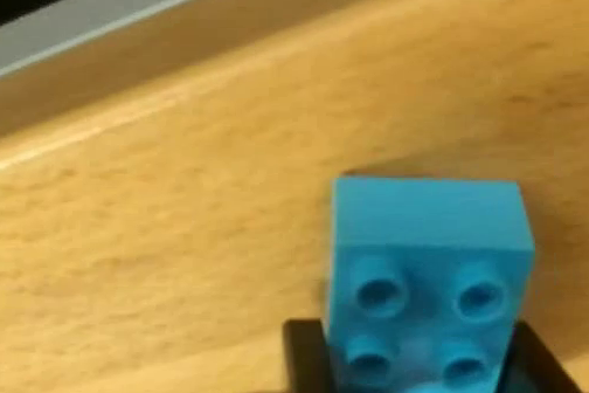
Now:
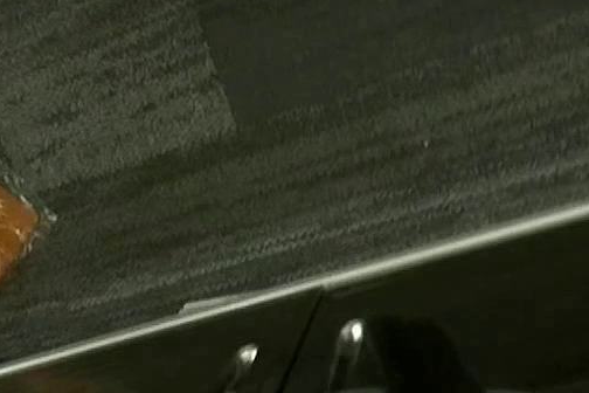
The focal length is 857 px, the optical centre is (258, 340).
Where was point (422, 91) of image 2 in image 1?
out of view
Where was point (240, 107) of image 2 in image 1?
out of view
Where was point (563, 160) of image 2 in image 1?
out of view
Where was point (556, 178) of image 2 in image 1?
out of view
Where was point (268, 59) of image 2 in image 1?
out of view
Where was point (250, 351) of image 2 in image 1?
out of view
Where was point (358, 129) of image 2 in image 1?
out of view
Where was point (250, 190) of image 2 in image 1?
out of view
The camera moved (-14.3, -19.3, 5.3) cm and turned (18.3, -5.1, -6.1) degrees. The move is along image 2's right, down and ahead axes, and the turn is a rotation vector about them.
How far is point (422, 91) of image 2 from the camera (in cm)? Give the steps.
Same point in image 1: out of view, so can't triangulate
Depth ≈ 100.5 cm
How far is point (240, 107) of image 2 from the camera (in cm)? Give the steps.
Same point in image 1: out of view, so can't triangulate
Depth ≈ 105.8 cm
